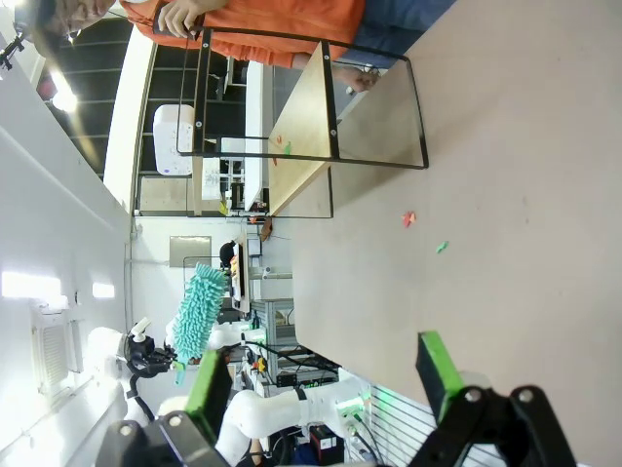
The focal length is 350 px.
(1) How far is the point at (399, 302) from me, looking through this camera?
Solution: 0.597 metres
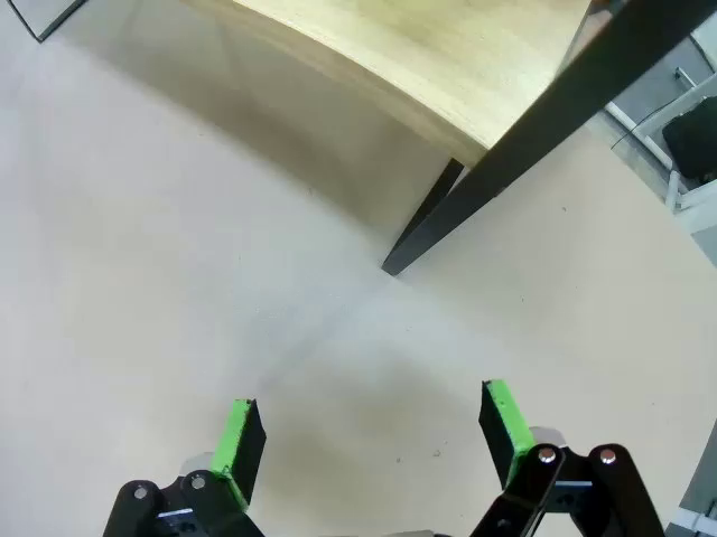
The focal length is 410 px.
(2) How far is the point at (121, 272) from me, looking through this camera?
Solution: 0.240 metres
